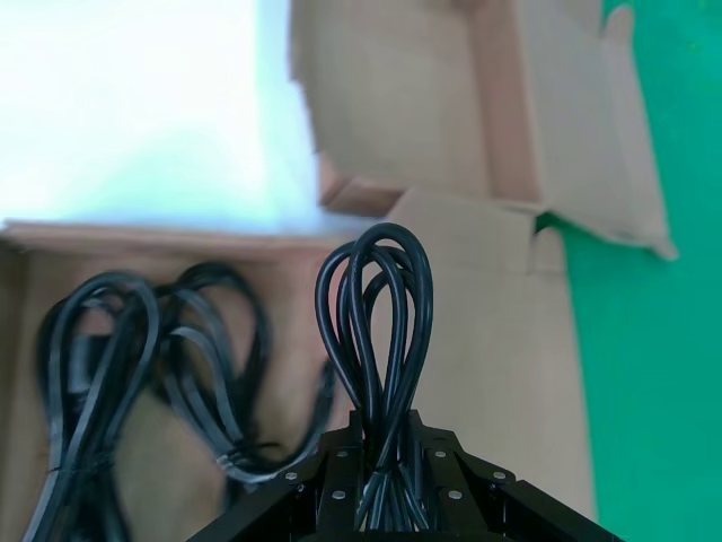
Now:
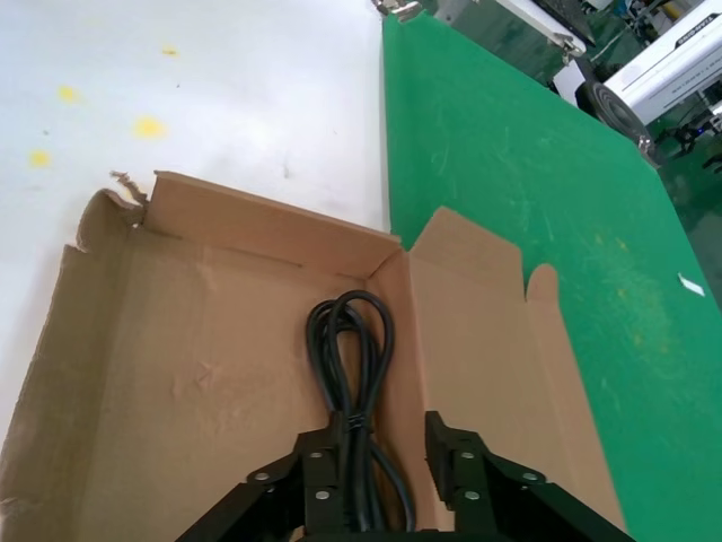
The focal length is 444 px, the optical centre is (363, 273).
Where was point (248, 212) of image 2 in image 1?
out of view
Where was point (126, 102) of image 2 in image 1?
out of view
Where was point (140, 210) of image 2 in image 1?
out of view
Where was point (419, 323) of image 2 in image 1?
[521, 26]
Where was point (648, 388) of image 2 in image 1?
[701, 125]
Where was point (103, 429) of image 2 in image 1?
[320, 79]
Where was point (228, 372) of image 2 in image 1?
[385, 59]
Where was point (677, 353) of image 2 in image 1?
out of view
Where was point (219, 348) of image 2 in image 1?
[377, 42]
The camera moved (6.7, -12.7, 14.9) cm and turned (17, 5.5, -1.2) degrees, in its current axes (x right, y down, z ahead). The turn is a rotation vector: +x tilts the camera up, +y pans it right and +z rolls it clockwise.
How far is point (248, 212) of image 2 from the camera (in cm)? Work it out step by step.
In image 1: out of view, so can't triangulate
Estimated depth ~ 28.4 cm
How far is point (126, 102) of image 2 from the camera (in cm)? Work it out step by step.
In image 1: out of view, so can't triangulate
Estimated depth ~ 32.7 cm
